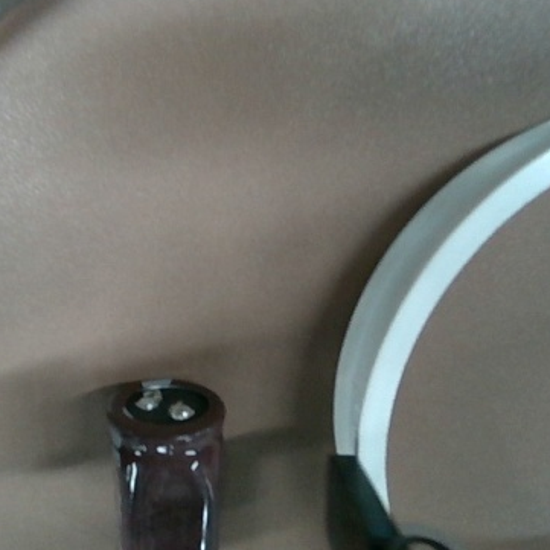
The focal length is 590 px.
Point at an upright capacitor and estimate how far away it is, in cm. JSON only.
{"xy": [166, 494], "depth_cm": 14.3}
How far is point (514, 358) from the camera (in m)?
0.16
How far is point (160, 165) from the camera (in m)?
0.15
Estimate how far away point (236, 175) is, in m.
0.15
